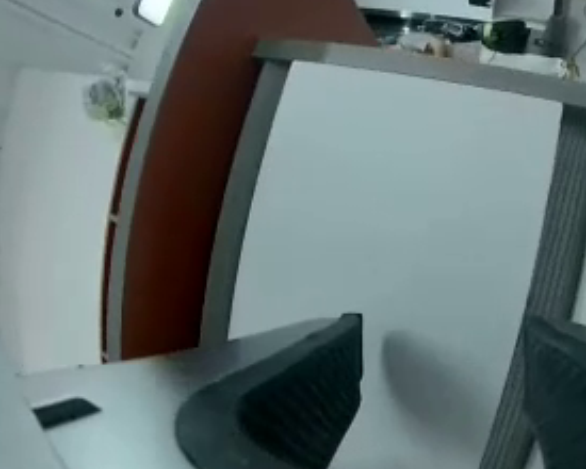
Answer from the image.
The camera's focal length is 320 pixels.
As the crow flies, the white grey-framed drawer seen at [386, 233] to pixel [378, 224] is 0.5 centimeters.
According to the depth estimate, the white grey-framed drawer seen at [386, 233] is 11.8 centimeters from the camera.
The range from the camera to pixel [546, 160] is 8.6 centimeters.
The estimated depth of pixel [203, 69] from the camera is 14.3 centimeters.
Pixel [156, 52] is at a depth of 211.6 centimeters.
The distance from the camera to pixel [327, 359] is 9.3 centimeters.
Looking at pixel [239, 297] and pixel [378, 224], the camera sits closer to pixel [378, 224].
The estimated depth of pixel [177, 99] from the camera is 13.9 centimeters.
